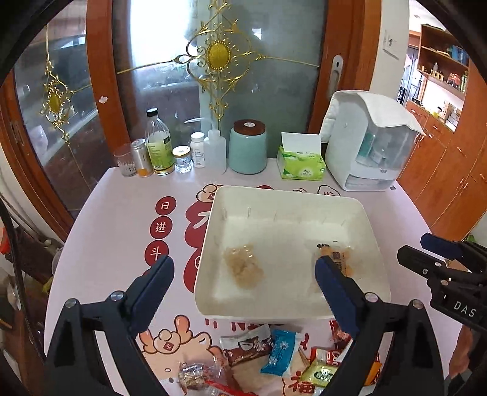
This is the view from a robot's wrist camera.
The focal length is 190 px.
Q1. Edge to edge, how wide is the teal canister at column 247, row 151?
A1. About 0.10 meters, judging by the image.

